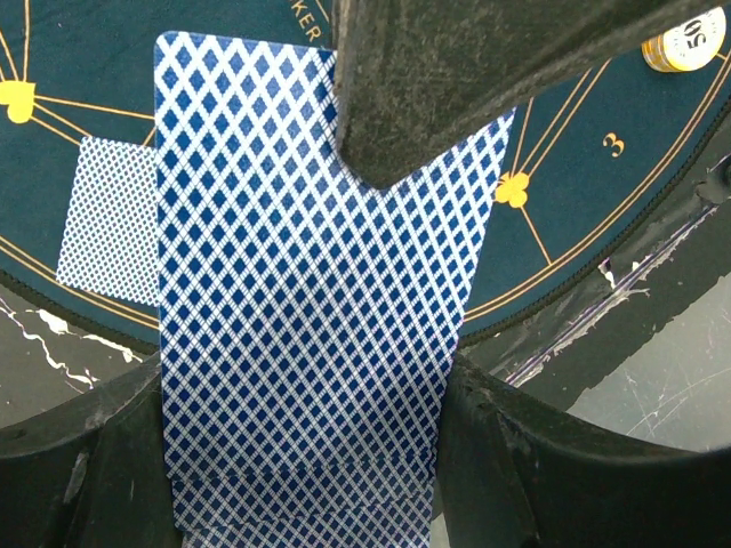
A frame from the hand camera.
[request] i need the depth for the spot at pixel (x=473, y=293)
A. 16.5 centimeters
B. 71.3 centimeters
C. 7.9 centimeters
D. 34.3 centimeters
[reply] D. 34.3 centimeters
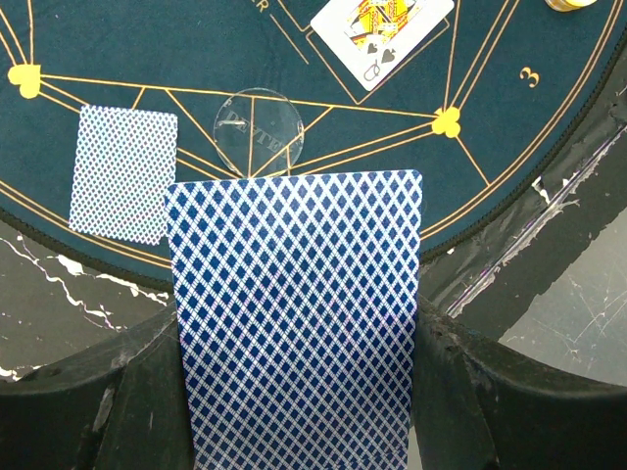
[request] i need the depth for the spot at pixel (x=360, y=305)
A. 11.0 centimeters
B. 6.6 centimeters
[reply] A. 11.0 centimeters
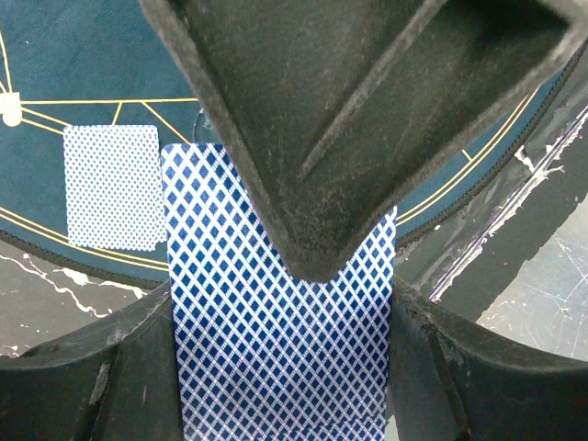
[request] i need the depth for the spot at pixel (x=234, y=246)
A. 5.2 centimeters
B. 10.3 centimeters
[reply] B. 10.3 centimeters
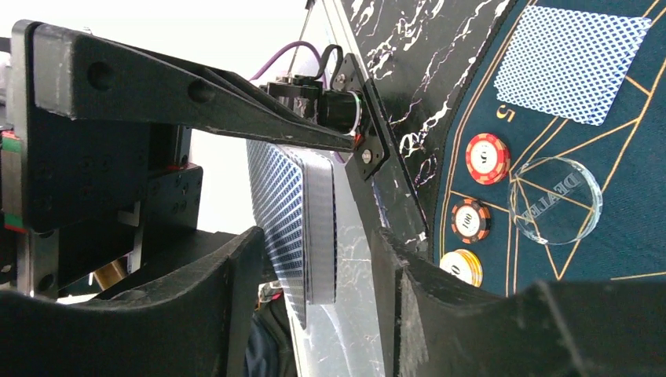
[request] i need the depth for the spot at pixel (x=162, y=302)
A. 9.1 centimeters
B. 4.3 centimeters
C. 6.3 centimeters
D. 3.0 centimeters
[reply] C. 6.3 centimeters
